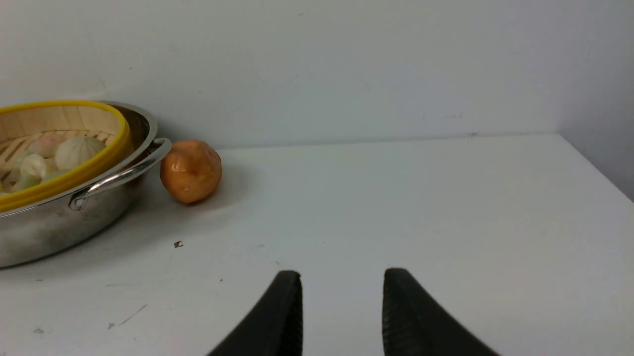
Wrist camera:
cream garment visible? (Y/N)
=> N
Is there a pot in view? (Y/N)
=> Y
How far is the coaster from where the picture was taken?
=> This photo doesn't show any coaster.
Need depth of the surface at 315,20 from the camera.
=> 19 inches from the camera.
